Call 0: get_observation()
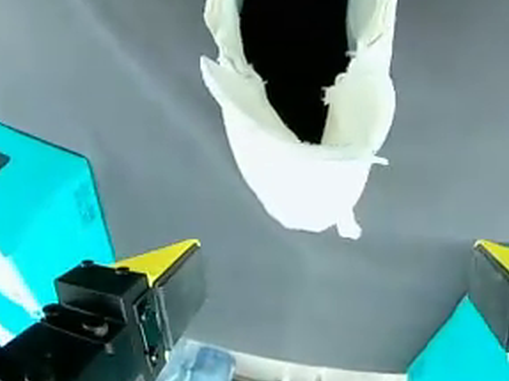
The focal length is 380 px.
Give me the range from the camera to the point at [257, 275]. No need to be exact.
Approx. 0.40 meters.
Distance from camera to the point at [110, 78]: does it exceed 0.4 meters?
No.
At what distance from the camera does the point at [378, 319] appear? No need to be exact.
Approx. 0.41 meters.
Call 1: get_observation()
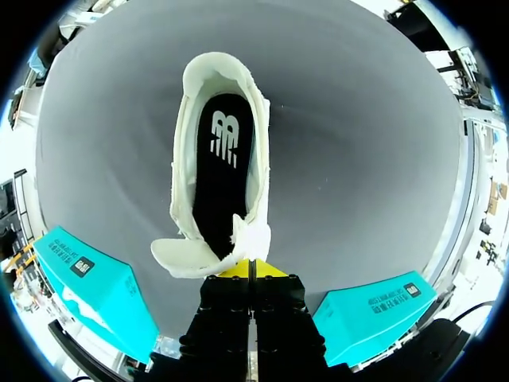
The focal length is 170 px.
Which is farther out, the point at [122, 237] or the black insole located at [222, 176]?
The point at [122, 237].
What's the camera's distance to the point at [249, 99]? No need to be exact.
Approx. 0.12 meters.
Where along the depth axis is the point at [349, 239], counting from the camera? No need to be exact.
Approx. 0.25 meters.
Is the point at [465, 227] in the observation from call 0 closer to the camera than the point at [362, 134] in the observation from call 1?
No.
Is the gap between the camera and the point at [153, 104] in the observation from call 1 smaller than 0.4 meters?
Yes.
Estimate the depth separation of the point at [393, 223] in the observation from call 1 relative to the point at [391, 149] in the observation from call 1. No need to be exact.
Approx. 0.04 meters.
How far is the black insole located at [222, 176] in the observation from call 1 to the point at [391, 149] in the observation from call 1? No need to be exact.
Approx. 0.28 meters.
